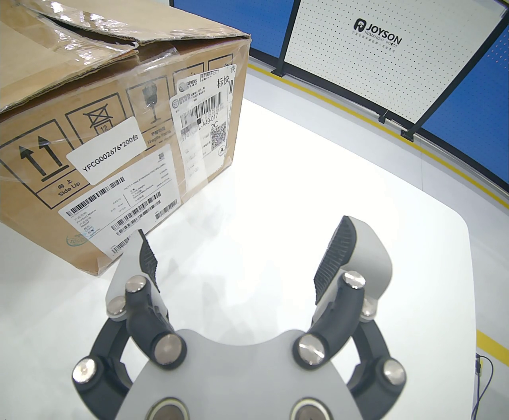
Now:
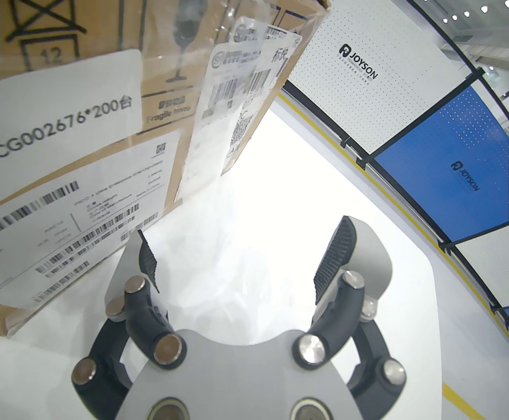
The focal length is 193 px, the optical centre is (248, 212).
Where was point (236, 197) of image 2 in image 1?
[236, 184]
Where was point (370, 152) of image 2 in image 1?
[415, 121]
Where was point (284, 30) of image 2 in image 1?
[215, 69]
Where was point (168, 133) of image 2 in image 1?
[162, 147]
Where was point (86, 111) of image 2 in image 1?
[120, 145]
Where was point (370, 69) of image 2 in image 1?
[391, 35]
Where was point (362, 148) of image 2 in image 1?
[405, 118]
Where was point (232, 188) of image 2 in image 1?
[233, 178]
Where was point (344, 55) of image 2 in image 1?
[360, 29]
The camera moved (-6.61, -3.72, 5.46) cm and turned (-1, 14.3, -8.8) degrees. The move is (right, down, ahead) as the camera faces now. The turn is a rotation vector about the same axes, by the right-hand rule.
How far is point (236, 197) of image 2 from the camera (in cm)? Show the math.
In image 1: (236, 184)
Lens distortion: small
Without the rotation = (236, 184) rotated by (1, -14.3, 8.8) degrees = (191, 174)
Disparity in x = 191 - 236 = -45 px
Pixels from centre = 191 - 248 = -57 px
Depth = (focal length × move right - pixels from centre × move ahead) / disparity = (193 × (-6.61) - (-57) × 5.46) / (-45) = (-1275.73 - (-311.22)) / (-45) = -964.51 / (-45) = 21.4 cm
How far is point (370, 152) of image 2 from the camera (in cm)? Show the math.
In image 1: (415, 121)
Lens distortion: too large to triangulate
Depth by eye ≈ 197.4 cm
